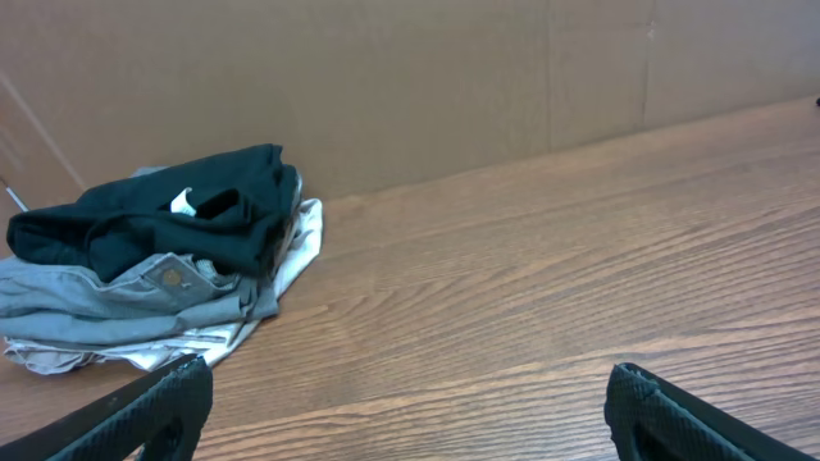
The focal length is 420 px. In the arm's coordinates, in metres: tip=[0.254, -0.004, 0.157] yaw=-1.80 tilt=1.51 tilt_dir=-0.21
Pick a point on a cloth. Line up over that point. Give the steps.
Cloth: at (46, 357)
Going straight down, the gripper lands: below the image
Error right in the image: about -0.357 m
Error up in the image: about 0.194 m
Image right, in the arm's axes = (cos(yaw), sin(yaw)) = (cos(-1.80), sin(-1.80)) = (-0.227, -0.974)
Image up, in the arm's axes = (-sin(yaw), cos(yaw)) = (0.974, -0.227)
Move = error right * image right + error up * image up = -0.357 * (-0.227, -0.974) + 0.194 * (0.974, -0.227) = (0.270, 0.304) m
Goal = tip + move = (0.254, -0.004) + (0.270, 0.304) = (0.524, 0.300) m
Distance to move = sqrt(0.270^2 + 0.304^2) = 0.407 m
Lined up to begin with (within 0.02 m)? 0.407 >= 0.02, so no
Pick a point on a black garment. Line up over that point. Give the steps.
Black garment: at (100, 232)
Going straight down, the gripper lands: below the image
Error right in the image: about -0.303 m
Error up in the image: about 0.262 m
Image right, in the arm's axes = (cos(yaw), sin(yaw)) = (cos(-1.80), sin(-1.80)) = (-0.227, -0.974)
Image up, in the arm's axes = (-sin(yaw), cos(yaw)) = (0.974, -0.227)
Move = error right * image right + error up * image up = -0.303 * (-0.227, -0.974) + 0.262 * (0.974, -0.227) = (0.324, 0.236) m
Goal = tip + move = (0.254, -0.004) + (0.324, 0.236) = (0.578, 0.232) m
Distance to move = sqrt(0.324^2 + 0.236^2) = 0.401 m
Lined up to begin with (within 0.02 m)? 0.401 >= 0.02, so no
